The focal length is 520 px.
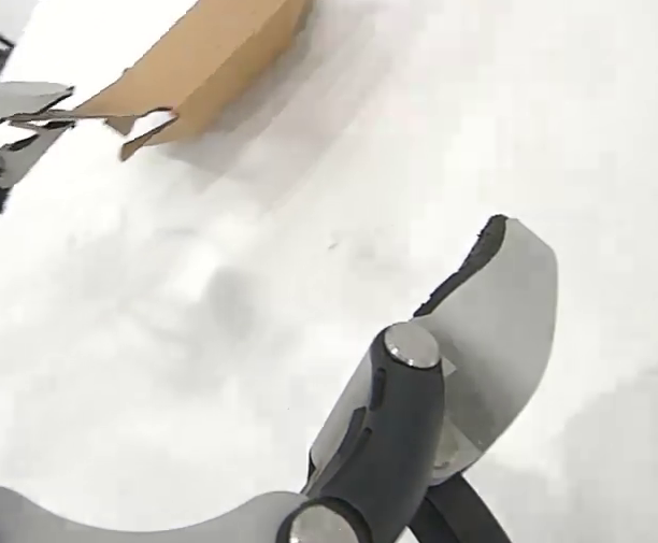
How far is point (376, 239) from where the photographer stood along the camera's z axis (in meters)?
0.266

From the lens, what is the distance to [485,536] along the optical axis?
0.324ft

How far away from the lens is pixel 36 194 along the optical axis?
17.96 inches

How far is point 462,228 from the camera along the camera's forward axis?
24.8 cm

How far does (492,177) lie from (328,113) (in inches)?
3.88

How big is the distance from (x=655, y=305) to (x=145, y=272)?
27.0cm

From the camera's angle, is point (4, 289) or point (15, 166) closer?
point (15, 166)

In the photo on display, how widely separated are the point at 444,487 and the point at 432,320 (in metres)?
0.028

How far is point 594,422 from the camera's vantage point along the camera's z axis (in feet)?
0.688

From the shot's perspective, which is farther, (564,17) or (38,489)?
(38,489)

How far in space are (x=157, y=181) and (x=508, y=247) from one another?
0.303 metres

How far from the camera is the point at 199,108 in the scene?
0.289 metres

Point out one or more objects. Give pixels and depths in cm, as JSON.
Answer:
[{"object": "table", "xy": [575, 86], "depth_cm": 23.9}, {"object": "carton", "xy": [216, 52], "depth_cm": 28.0}]

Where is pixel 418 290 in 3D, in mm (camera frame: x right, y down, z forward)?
(35, 11, 251)

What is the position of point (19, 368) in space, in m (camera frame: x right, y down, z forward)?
(-0.255, 0.091, 0.391)

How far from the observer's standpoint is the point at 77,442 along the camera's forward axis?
1.095 ft

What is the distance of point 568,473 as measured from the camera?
20.9cm

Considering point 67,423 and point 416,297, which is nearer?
point 416,297
